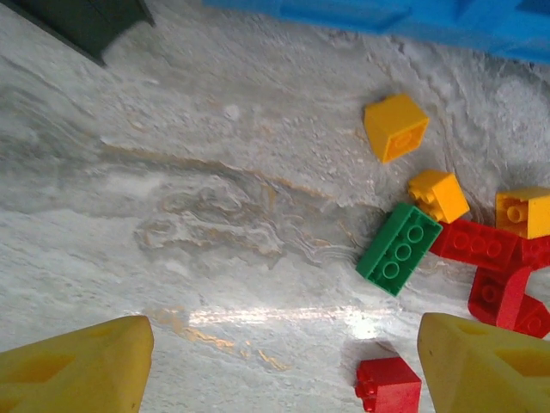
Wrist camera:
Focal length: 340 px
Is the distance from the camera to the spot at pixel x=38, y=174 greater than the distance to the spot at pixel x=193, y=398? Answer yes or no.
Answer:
no
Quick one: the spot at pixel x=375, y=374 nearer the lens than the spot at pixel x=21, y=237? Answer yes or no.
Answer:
no
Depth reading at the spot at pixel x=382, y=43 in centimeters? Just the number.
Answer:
23.8
